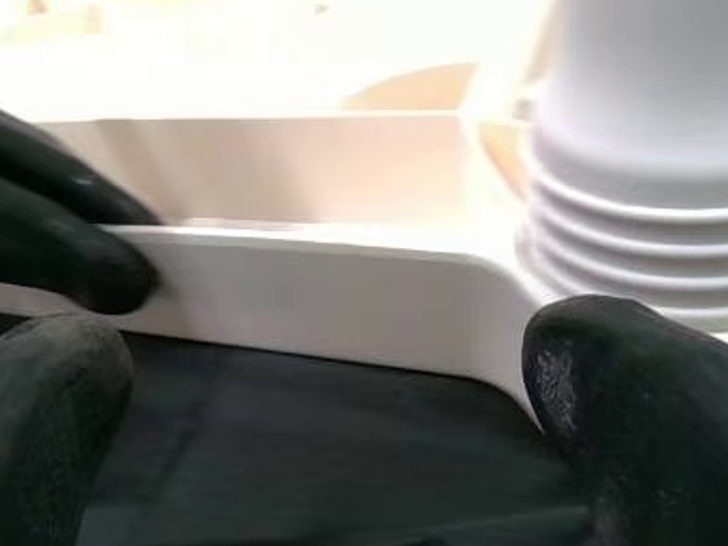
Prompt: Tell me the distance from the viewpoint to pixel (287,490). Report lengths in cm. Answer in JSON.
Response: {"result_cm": 18.3}

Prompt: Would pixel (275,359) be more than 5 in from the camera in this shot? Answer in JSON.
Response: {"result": true}

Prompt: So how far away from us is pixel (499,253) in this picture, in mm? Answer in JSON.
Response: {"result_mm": 165}

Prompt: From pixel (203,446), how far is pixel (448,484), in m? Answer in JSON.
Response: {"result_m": 0.063}

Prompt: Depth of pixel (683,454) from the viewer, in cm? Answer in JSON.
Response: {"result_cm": 7.3}

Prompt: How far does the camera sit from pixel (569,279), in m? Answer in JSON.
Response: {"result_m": 0.150}

